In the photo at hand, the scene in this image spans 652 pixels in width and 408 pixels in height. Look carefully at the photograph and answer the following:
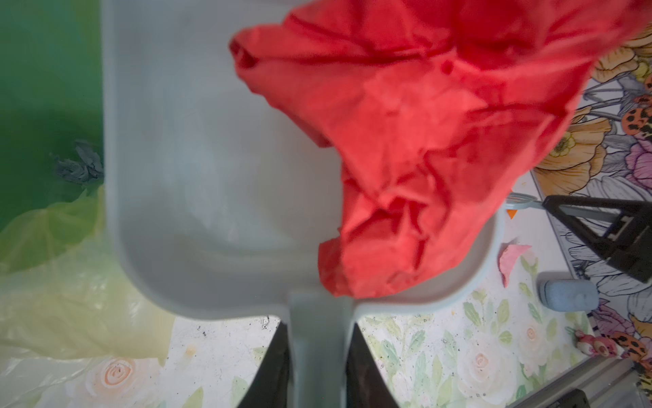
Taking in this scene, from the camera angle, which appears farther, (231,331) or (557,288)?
(557,288)

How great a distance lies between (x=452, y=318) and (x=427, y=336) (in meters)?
0.066

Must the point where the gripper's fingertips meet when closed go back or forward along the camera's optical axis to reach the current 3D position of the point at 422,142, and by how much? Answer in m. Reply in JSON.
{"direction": "back", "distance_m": 0.038}

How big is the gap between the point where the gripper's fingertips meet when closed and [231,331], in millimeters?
300

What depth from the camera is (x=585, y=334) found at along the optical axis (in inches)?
20.72

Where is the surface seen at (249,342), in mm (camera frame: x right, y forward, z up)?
(-100, 336, -200)

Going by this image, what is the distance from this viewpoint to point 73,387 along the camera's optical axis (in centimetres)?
27.3

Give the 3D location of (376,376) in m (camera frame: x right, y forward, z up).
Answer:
(0.017, 0.065, -0.048)

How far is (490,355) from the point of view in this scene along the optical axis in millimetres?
445

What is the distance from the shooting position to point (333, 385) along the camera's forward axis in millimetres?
72

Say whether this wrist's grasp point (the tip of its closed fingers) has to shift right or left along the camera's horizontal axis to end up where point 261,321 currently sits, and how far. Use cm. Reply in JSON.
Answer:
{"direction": "left", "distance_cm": 8.4}

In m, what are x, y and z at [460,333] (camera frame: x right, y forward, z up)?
(0.274, 0.438, -0.245)

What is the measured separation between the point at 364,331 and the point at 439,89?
16.20 inches

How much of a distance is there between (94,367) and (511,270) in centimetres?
75.0

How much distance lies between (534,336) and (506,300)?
91 mm

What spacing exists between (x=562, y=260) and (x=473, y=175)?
0.785 m

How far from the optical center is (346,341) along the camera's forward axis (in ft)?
0.242

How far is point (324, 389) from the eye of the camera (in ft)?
0.238

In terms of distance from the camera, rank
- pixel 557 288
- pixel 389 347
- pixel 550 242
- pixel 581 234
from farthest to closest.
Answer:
pixel 550 242 → pixel 557 288 → pixel 389 347 → pixel 581 234

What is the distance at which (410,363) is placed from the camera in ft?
1.299

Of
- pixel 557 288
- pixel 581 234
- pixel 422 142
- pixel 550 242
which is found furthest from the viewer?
pixel 550 242

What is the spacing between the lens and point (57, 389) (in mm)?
269

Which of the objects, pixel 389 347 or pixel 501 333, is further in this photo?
pixel 501 333

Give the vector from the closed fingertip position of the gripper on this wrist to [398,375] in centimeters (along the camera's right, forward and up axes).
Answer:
(13.8, 29.1, -23.1)

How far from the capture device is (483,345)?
44.6cm

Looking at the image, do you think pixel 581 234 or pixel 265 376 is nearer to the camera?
pixel 265 376

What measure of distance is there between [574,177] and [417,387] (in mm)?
670
